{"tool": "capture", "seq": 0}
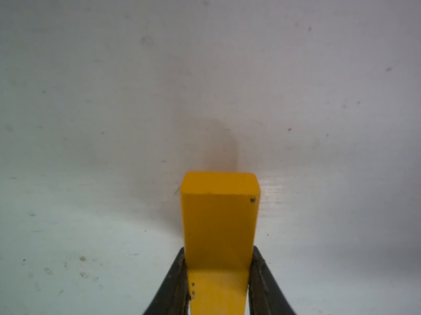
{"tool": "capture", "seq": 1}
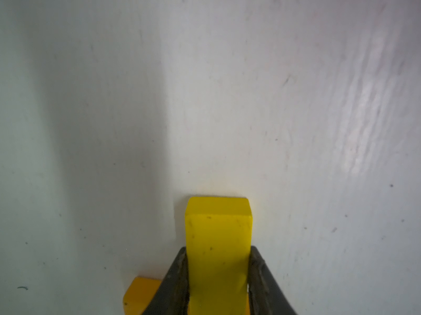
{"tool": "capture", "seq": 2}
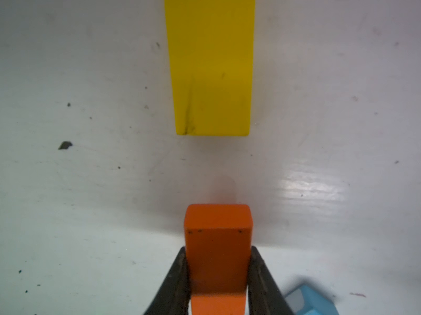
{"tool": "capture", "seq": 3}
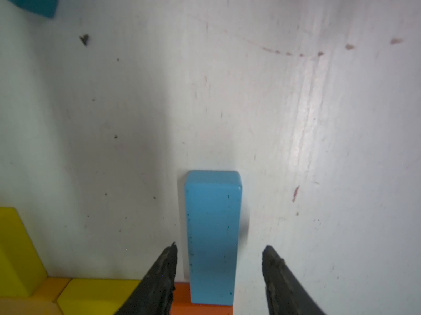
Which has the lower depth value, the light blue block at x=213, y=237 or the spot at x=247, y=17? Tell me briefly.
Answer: The spot at x=247, y=17 is closer to the camera.
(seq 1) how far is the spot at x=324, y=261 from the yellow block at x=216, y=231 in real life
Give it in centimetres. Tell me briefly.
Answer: 6.2 cm
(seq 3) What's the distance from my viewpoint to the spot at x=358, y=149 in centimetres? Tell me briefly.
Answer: Depth: 8.7 cm.
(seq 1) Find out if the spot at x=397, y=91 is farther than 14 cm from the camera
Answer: no
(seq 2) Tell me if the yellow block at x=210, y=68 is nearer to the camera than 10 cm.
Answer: yes
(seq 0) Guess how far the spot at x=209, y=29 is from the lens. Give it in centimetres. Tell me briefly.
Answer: The depth is 6.4 cm.
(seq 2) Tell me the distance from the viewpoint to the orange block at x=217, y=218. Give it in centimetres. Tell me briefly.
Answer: The orange block at x=217, y=218 sits about 7.9 cm away.
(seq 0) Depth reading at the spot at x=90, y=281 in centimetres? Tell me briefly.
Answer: About 12.5 cm.
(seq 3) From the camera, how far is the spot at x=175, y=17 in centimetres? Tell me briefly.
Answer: About 7.4 cm from the camera.
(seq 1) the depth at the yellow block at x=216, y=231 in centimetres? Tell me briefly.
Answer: Estimated at 8.0 cm.
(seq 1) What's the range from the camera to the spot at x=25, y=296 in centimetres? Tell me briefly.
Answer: The spot at x=25, y=296 sits about 15.1 cm away.
